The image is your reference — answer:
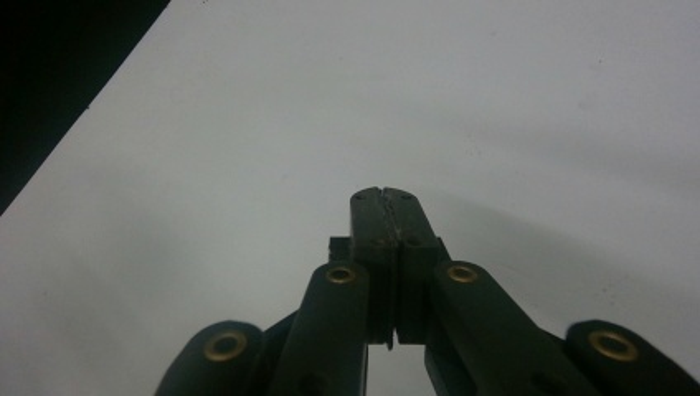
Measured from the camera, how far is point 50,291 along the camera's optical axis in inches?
9.60

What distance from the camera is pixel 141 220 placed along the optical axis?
0.779 feet

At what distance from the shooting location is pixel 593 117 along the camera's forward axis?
150 millimetres

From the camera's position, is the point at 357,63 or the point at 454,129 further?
the point at 357,63

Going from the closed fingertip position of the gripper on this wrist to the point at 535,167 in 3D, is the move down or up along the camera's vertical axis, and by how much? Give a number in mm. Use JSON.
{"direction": "up", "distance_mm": 22}

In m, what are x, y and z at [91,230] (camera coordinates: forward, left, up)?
(0.254, 0.183, -0.022)

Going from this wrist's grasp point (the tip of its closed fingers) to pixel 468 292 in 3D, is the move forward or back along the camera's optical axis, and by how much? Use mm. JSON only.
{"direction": "back", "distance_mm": 45}

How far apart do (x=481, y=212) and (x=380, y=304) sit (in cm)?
9.0

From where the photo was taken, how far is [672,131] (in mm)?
137

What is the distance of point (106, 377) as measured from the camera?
0.20 metres

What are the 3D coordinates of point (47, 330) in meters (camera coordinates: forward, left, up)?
(0.230, 0.195, -0.085)

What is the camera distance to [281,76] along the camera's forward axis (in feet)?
0.79

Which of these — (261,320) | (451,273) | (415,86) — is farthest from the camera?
(415,86)

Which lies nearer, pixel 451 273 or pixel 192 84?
pixel 451 273

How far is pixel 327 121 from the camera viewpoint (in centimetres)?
20.8

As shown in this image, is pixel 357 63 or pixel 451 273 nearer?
pixel 451 273

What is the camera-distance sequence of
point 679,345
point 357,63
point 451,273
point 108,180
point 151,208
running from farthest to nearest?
point 108,180
point 151,208
point 357,63
point 679,345
point 451,273

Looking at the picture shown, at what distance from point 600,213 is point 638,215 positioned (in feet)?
0.04

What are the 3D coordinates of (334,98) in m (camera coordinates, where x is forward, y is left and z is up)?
(0.214, 0.008, 0.060)

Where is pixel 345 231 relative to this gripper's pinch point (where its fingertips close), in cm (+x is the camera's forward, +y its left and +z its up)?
(6.2, 1.0, -0.8)

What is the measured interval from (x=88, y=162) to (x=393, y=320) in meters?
0.31

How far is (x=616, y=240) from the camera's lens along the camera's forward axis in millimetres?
130

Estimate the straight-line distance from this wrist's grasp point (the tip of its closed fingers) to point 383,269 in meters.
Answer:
0.03

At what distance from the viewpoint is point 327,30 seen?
0.24 m

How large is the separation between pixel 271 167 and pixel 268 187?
0.01m

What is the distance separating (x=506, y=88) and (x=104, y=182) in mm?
283
